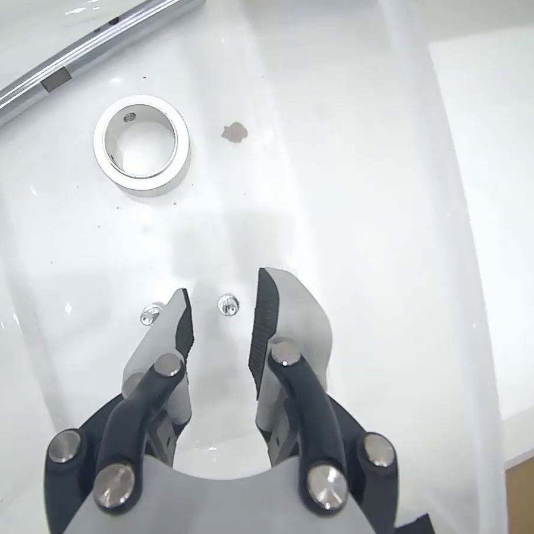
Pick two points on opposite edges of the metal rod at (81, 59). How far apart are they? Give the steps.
Real size ≈ 1.5 cm
Opposite edges: (72, 44), (88, 70)
Size in pixels = √((88 − 72)² + (70 − 44)²) = 31 px
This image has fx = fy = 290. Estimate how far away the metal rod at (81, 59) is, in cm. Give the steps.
Depth = focal length × real size / size in pixels = 290 × 1.5 / 31 = 14.0 cm
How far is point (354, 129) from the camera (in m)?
0.170
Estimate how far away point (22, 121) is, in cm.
15.8
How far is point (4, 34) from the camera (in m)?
0.157
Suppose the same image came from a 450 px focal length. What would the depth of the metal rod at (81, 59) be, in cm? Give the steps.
Depth = focal length × real size / size in pixels = 450 × 1.5 / 31 = 21.8 cm
